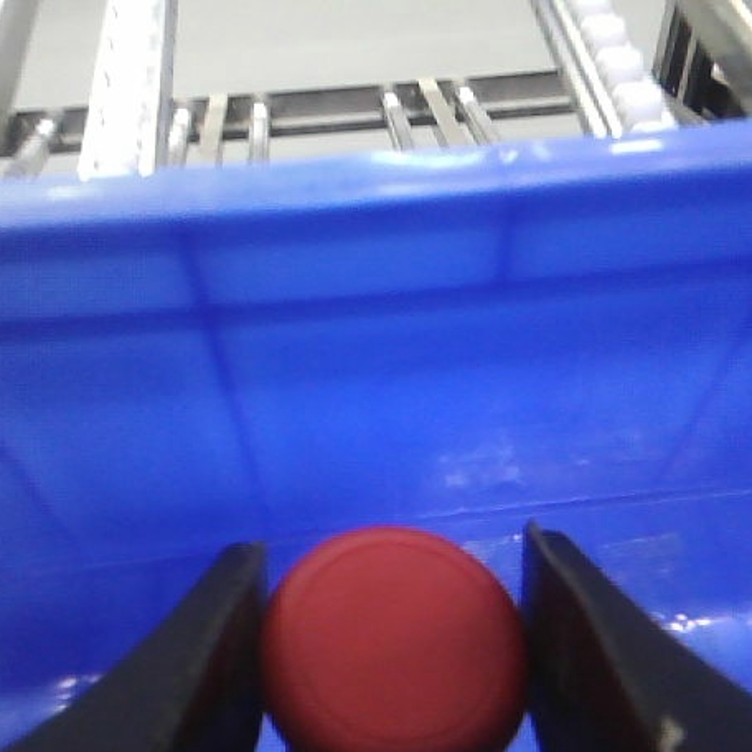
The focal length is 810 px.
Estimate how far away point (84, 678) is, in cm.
26.7
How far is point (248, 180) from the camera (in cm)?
17.6
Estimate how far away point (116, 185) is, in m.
0.175
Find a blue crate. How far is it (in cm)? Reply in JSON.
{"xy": [639, 342], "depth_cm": 22.0}
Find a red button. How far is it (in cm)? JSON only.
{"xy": [393, 650], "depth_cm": 10.5}
